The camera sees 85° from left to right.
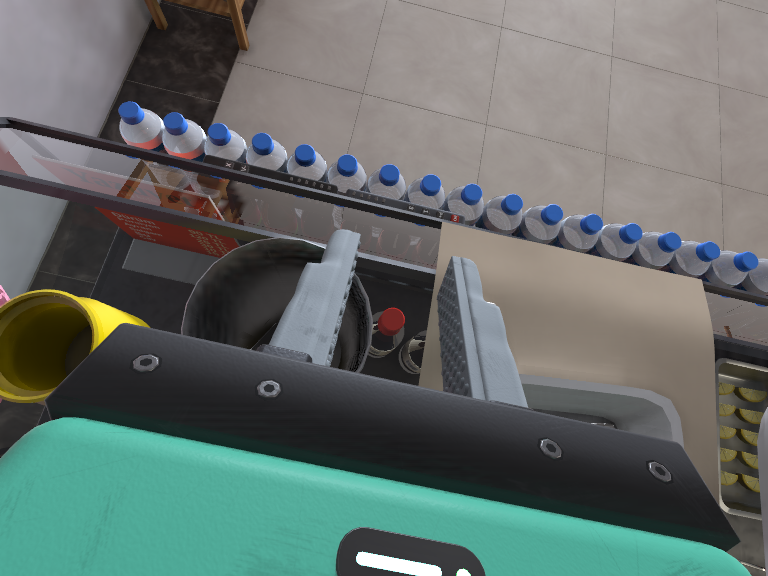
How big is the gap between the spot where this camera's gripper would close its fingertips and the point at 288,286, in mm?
113

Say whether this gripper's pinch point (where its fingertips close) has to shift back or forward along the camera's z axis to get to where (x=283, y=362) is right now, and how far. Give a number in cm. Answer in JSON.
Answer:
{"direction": "back", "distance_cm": 8.8}

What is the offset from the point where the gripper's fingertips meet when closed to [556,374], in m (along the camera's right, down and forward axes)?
(0.125, 0.075, 0.155)

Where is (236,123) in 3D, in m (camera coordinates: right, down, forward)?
(-0.648, -0.723, 1.834)

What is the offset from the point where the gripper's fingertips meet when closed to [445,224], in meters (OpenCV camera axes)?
(0.045, -0.044, 0.185)

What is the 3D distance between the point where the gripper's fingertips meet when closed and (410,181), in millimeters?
1758

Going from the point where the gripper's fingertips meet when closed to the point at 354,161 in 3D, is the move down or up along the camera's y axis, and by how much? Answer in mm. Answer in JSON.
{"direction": "up", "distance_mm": 183}

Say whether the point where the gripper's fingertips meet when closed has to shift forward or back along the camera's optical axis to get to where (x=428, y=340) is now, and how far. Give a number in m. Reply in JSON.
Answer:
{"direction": "forward", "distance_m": 0.150}

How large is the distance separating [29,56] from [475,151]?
1681mm

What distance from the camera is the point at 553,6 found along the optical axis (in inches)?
87.37

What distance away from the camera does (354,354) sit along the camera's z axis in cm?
23.5

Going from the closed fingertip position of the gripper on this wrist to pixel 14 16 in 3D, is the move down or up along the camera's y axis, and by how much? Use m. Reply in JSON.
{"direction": "up", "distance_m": 0.820}

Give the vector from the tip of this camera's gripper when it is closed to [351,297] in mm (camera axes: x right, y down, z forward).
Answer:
(-24, 14, 57)

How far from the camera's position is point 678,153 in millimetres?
2061

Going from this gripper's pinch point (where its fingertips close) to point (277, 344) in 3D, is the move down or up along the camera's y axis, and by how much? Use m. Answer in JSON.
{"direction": "down", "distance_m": 0.022}

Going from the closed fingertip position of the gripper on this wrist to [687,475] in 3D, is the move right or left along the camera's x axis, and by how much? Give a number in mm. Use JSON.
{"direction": "right", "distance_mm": 49}

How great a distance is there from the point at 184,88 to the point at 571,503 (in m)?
2.21

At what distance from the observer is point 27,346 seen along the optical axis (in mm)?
244

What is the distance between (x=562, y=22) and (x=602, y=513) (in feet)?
8.94

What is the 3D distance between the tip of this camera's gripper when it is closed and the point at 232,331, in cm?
12.8
